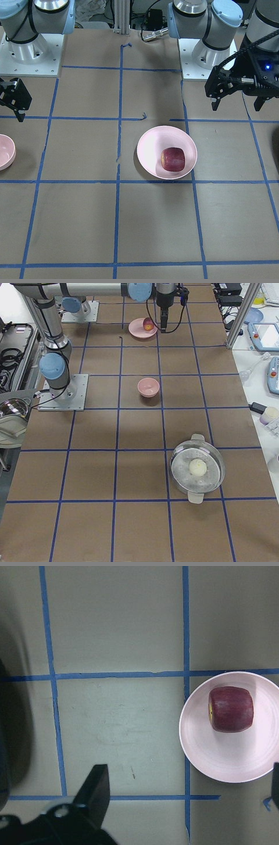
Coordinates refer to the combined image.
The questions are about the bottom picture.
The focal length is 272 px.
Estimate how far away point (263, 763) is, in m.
0.493
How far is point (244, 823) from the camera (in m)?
0.534
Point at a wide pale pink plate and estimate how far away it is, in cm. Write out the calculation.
Pixel: (241, 758)
Opposite edges: (196, 767), (277, 686)
Apparent size = √((277 − 196)² + (767 − 686)²) = 115 px
Actual size ≈ 19.8 cm
Distance from the camera = focal length × actual size / apparent size = 272 × 19.8 / 115 = 46.8 cm
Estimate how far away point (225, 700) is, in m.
0.412
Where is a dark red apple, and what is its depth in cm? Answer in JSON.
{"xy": [231, 709], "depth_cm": 40.9}
